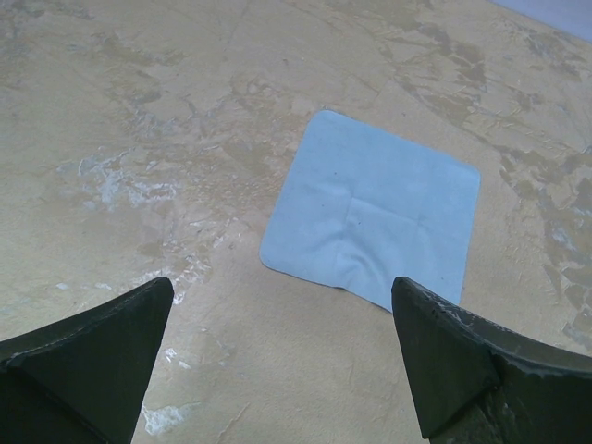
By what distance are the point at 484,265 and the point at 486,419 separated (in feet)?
0.647

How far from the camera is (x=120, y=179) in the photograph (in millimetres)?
238

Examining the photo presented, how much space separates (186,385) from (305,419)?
6.9 centimetres

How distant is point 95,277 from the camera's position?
213mm

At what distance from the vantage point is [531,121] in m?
0.311

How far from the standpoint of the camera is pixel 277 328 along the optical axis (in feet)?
0.709

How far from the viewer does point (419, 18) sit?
1.125 ft

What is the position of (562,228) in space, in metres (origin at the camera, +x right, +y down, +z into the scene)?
(0.201, 0.002, 0.273)

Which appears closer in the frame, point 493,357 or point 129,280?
point 493,357

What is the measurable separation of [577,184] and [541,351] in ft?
0.902

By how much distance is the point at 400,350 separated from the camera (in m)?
0.221

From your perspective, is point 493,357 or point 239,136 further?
point 239,136

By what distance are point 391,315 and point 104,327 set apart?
0.577 feet

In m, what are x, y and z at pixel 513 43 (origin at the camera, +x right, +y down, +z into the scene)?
(0.209, -0.177, 0.348)

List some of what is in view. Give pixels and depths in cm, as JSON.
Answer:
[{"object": "light blue cloth", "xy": [375, 217], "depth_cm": 25.3}]

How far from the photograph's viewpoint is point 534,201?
0.279 meters

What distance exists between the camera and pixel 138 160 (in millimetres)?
245

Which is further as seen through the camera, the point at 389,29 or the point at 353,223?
the point at 389,29
